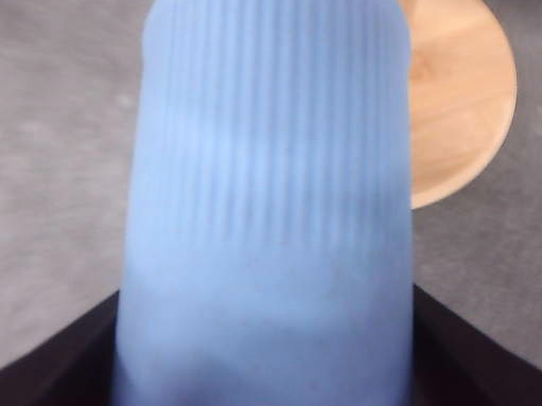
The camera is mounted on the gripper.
Give me the range from the camera to the spot at (136, 208).
8.6 cm

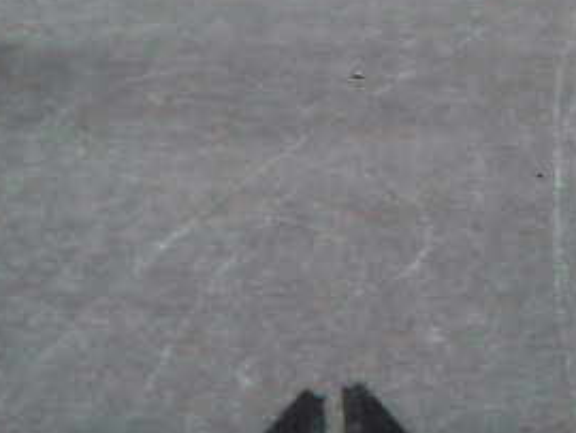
Give me the range from the camera to the spot at (517, 348).
29.7 cm

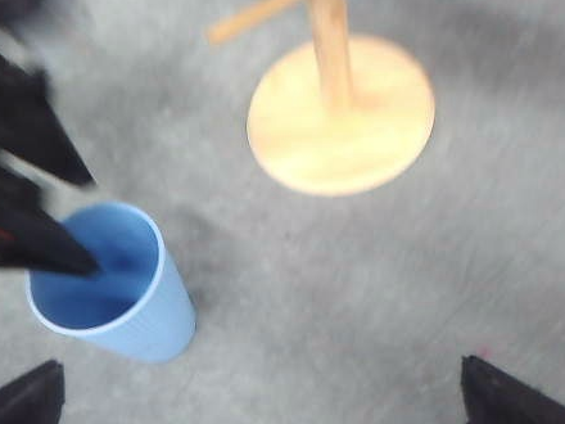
Give me the range from the camera to the spot at (478, 339).
38.1 cm

